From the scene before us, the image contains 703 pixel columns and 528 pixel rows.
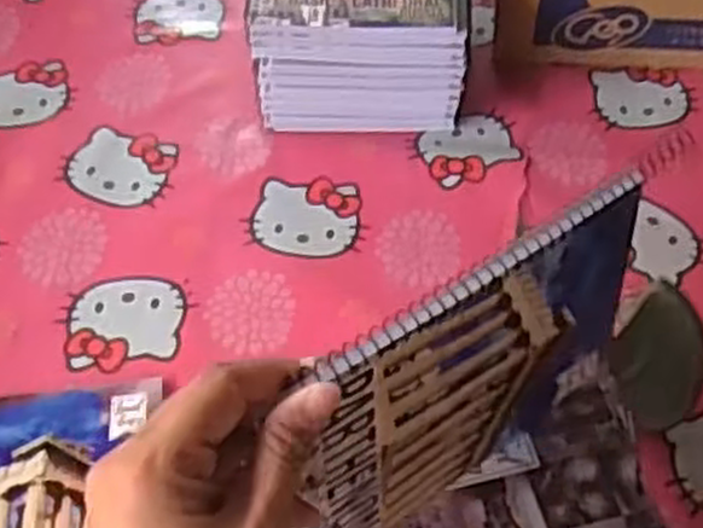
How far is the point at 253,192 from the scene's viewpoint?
71.9 centimetres

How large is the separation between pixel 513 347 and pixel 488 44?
1.436 feet

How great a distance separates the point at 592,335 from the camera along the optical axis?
0.47 m

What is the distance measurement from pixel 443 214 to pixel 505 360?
282 mm

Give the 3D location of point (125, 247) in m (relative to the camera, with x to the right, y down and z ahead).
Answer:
(-0.164, -0.013, 0.693)

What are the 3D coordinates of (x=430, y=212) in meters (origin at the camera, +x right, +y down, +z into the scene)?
(0.059, -0.039, 0.706)

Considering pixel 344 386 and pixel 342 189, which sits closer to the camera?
pixel 344 386

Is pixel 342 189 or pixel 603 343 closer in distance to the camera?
pixel 603 343

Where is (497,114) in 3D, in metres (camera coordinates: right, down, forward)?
(0.119, -0.122, 0.760)

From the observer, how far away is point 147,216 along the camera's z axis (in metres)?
0.71

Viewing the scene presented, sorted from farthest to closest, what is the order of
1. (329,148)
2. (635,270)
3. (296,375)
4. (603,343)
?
(329,148), (635,270), (603,343), (296,375)

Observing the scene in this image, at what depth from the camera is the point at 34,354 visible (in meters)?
0.65

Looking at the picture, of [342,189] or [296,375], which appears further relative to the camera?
[342,189]

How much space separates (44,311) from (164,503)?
1.281ft

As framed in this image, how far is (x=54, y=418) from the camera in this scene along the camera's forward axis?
0.62 meters

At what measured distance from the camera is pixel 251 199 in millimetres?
715

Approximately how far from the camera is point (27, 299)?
67.1 centimetres

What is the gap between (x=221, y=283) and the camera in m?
0.67

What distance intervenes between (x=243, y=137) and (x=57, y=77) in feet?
0.57

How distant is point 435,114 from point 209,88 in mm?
191

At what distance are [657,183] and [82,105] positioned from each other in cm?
46.3

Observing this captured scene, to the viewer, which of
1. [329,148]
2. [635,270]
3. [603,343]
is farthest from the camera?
[329,148]

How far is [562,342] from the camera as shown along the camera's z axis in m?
0.46
